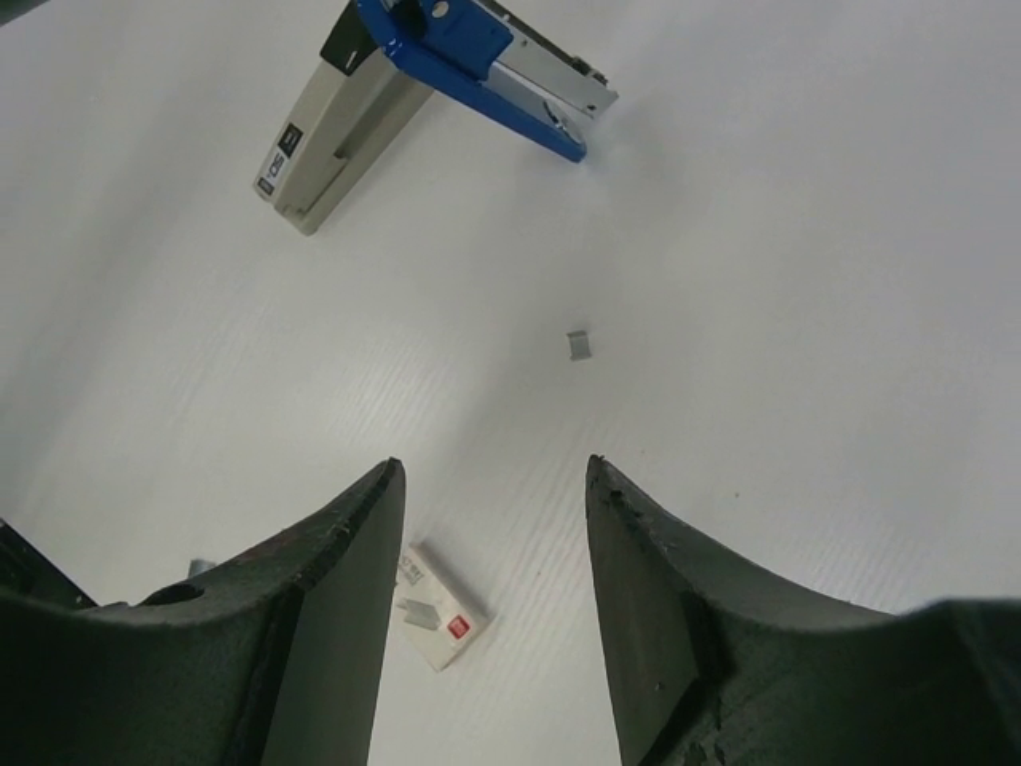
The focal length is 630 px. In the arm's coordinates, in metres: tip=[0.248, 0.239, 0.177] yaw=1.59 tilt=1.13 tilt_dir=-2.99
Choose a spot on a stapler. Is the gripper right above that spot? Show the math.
Stapler: at (471, 64)
Where the gripper would land: (591, 507)
Gap right in the picture ≈ -0.024 m
Gap up in the picture ≈ 0.158 m
Picture right, in the arm's axes = (cos(yaw), sin(yaw)) = (cos(1.59), sin(1.59)) = (-0.019, 1.000)
Picture up, in the arm's axes = (-sin(yaw), cos(yaw)) = (-1.000, -0.019)
Move = gap right · picture right + gap up · picture up = -0.024 · (-0.019, 1.000) + 0.158 · (-1.000, -0.019) = (-0.158, -0.027) m
Goal = tip + move = (0.248, 0.239) + (-0.158, -0.027) = (0.090, 0.212) m
Distance to move = √((-0.158)² + (-0.027)²) = 0.160 m
Lined up (within 0.02 m)? 0.160 ≥ 0.02, so no
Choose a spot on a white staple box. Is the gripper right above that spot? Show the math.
White staple box: at (434, 615)
Where the gripper would land: (591, 507)
Gap right in the picture ≈ -0.074 m
Gap up in the picture ≈ -0.051 m
Picture right, in the arm's axes = (cos(yaw), sin(yaw)) = (cos(1.59), sin(1.59)) = (-0.019, 1.000)
Picture up, in the arm's axes = (-sin(yaw), cos(yaw)) = (-1.000, -0.019)
Move = gap right · picture right + gap up · picture up = -0.074 · (-0.019, 1.000) + (-0.051) · (-1.000, -0.019) = (0.052, -0.073) m
Goal = tip + move = (0.248, 0.239) + (0.052, -0.073) = (0.300, 0.166) m
Distance to move = √(0.052² + (-0.073)²) = 0.090 m
Lined up (within 0.02 m)? 0.090 ≥ 0.02, so no
